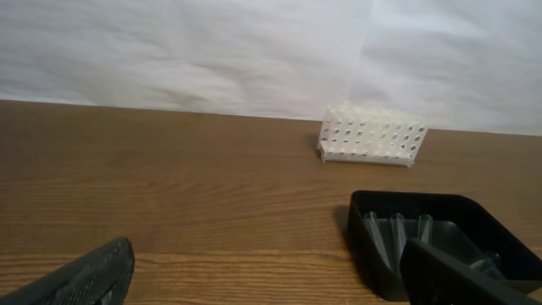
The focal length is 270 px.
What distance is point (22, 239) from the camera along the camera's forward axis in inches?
11.34

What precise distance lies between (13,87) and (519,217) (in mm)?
952

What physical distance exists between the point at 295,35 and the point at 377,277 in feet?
1.517

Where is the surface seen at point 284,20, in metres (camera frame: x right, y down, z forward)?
(0.036, -0.262, 0.540)

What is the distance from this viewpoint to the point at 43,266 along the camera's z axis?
265 millimetres

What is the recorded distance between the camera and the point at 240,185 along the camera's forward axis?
413mm

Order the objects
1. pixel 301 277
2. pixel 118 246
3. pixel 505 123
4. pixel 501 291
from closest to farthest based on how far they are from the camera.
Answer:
pixel 501 291 < pixel 118 246 < pixel 301 277 < pixel 505 123

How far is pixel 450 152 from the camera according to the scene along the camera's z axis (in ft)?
1.974

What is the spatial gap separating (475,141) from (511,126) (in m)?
0.157

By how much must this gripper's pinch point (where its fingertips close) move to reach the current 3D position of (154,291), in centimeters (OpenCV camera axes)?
(-10.5, 9.5, 16.0)

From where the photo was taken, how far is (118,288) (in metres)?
0.090

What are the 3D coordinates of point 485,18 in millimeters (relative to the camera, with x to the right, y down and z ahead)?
(462, -284, 572)

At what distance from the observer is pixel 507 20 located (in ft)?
1.899

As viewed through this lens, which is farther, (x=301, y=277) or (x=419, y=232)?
(x=419, y=232)

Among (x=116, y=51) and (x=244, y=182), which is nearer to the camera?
(x=244, y=182)

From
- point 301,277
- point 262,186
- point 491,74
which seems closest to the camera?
point 301,277

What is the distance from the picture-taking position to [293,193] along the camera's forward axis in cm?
40.9

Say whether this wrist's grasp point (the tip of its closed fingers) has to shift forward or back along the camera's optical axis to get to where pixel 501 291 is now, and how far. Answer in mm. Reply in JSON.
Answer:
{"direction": "back", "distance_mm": 32}

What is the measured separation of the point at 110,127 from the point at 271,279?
420mm

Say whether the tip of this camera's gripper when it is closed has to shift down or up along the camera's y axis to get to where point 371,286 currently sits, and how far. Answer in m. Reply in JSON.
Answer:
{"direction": "down", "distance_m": 0.106}

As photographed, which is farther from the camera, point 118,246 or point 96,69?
point 96,69

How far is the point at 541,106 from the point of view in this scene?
27.68 inches

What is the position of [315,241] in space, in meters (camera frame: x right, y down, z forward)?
(0.060, 0.108, 0.333)

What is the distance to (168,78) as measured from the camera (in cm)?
57.7

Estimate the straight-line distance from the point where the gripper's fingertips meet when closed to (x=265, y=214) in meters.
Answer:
0.271

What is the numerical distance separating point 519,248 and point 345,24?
461 millimetres

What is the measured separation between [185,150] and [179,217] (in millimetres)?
164
